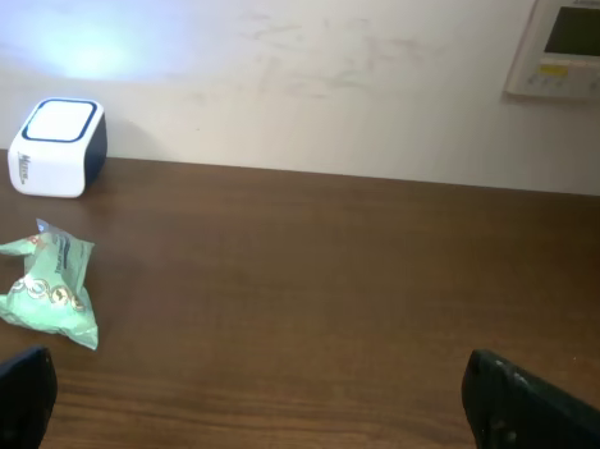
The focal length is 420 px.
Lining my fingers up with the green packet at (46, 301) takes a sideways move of 15.3 centimeters to the left.
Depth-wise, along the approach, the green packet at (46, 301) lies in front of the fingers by 17.3 centimeters.
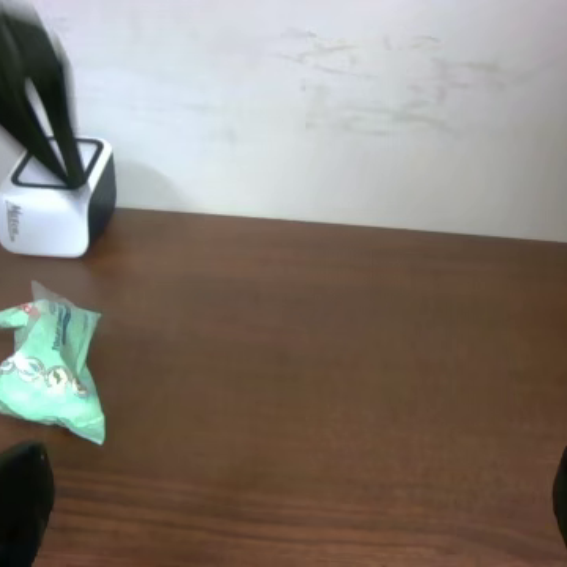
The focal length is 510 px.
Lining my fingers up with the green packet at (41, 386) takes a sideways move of 15.3 centimeters to the left.
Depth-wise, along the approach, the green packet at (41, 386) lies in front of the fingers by 17.2 centimeters.
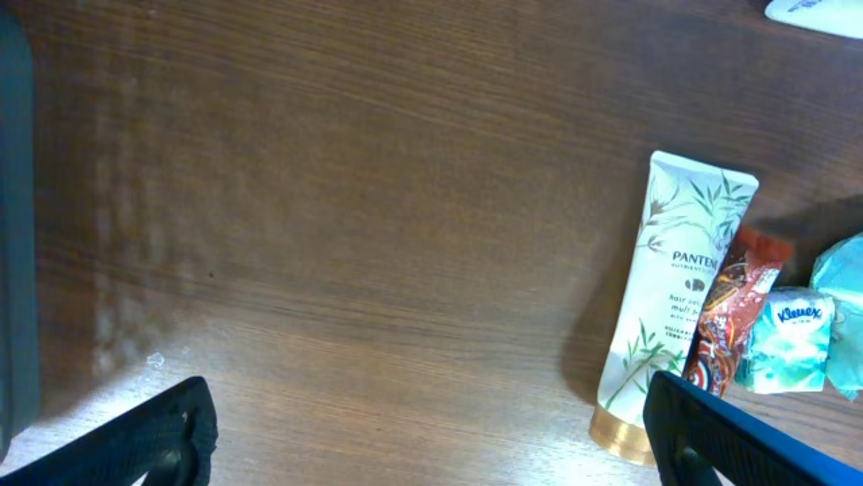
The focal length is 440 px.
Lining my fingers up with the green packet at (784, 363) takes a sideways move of 25.3 centimeters to the right.
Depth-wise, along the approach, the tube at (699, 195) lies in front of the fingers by 21.0 centimeters.
